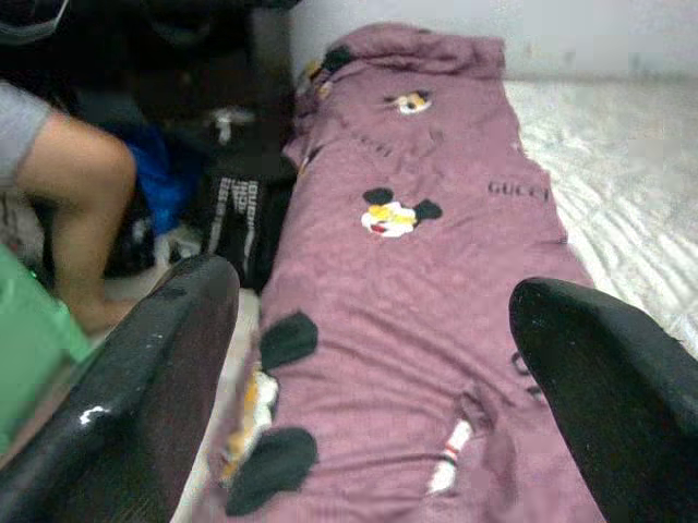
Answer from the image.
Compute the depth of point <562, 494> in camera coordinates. about 34.7 cm
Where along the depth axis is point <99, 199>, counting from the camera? about 82.7 cm
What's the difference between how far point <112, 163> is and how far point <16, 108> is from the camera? about 14.5 cm
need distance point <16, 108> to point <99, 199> about 20.5 cm
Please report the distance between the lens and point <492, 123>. about 96.1 cm
